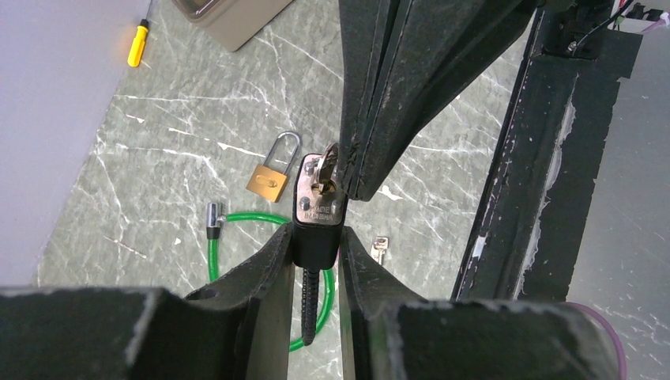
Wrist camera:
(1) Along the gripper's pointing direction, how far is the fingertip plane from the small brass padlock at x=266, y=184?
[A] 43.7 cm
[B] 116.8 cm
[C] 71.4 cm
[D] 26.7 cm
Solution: D
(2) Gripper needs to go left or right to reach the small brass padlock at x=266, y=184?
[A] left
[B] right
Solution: A
